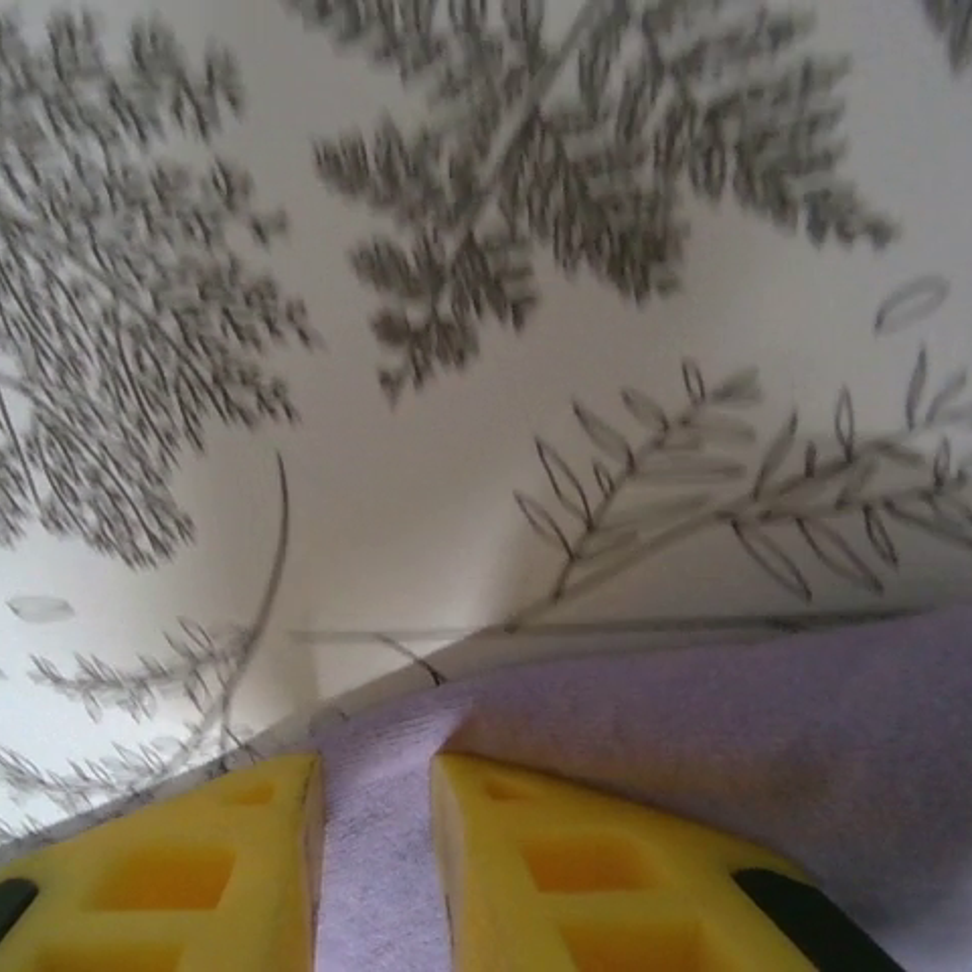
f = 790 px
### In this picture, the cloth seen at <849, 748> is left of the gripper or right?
right

